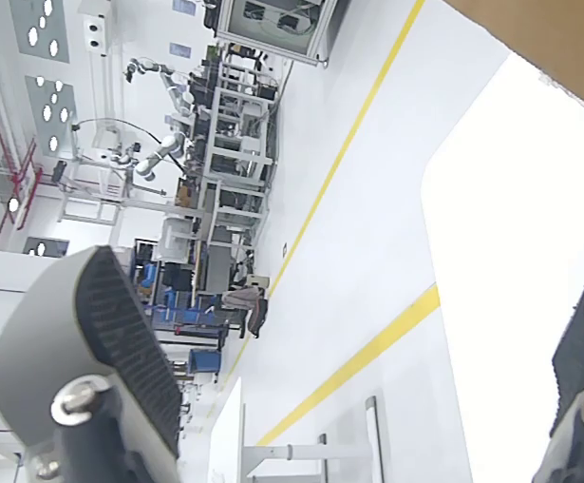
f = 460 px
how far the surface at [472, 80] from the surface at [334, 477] The direct distance between the surface at [472, 80] and the surface at [334, 477] works out to 2.03 m.
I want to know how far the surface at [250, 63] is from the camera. The depth of the surface at [250, 63] is 6.04 m.
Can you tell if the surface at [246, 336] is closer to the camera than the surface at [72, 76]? Yes.
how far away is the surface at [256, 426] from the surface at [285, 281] From the surface at [285, 281] to the surface at [256, 426] it is 1.42 m.
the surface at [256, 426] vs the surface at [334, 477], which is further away Of the surface at [256, 426] and the surface at [334, 477], the one farther from the camera is the surface at [256, 426].
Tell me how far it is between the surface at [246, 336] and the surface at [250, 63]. The actual distance between the surface at [246, 336] and the surface at [250, 63] is close to 3.45 m.
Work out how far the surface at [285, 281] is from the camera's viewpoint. The surface at [285, 281] appears at a camera distance of 4.03 m.
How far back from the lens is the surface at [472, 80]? Looking through the camera, the surface at [472, 80] is about 1.66 m away.
